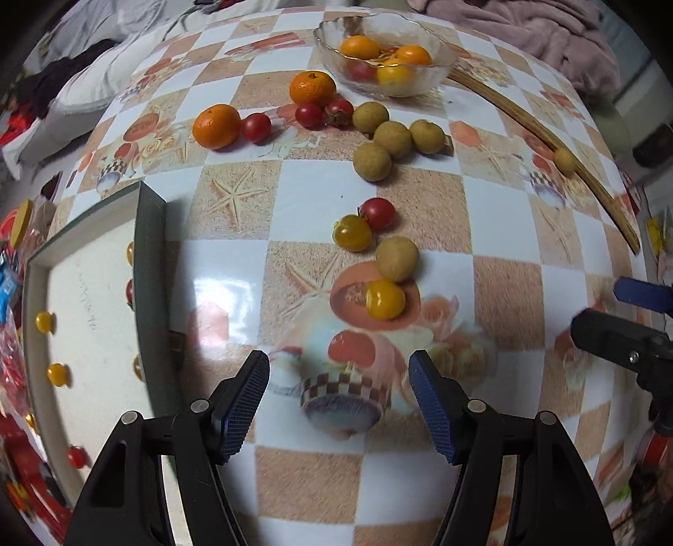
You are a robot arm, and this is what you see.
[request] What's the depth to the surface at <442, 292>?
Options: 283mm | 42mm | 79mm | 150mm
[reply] 150mm
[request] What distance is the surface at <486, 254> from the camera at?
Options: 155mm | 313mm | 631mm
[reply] 155mm
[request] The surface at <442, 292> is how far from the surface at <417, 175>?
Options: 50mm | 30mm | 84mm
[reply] 84mm
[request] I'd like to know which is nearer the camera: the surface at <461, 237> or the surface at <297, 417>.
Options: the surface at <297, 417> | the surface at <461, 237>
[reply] the surface at <297, 417>
